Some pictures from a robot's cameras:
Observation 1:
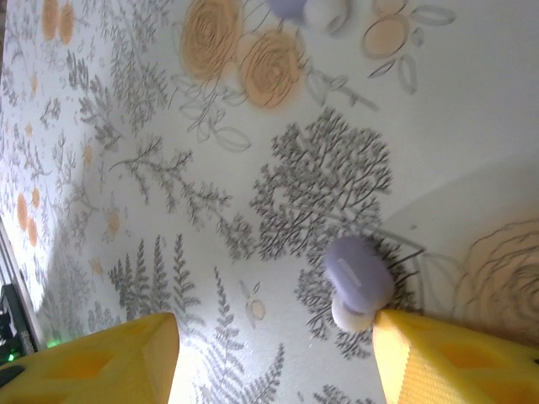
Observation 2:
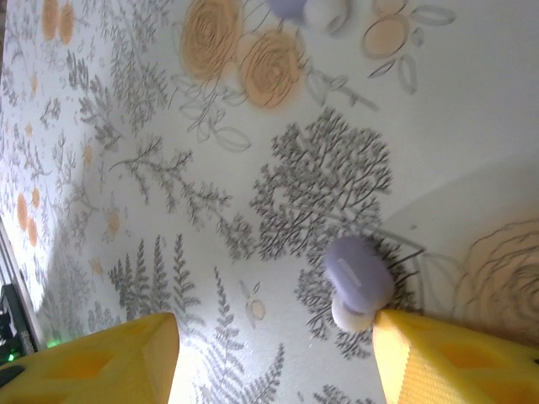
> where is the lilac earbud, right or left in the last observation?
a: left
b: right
b
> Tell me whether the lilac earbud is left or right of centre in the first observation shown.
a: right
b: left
a
